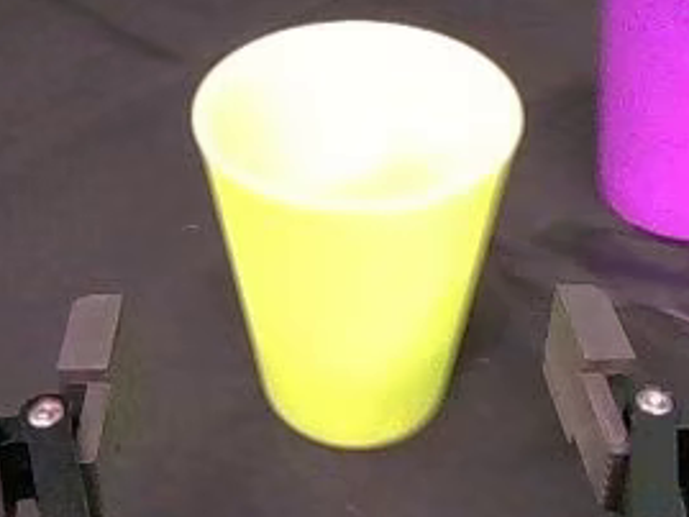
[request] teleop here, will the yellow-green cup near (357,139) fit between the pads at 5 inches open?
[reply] Yes
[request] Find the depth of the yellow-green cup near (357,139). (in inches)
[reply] Around 9.3 inches
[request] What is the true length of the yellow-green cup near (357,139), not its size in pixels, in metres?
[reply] Around 0.091 metres
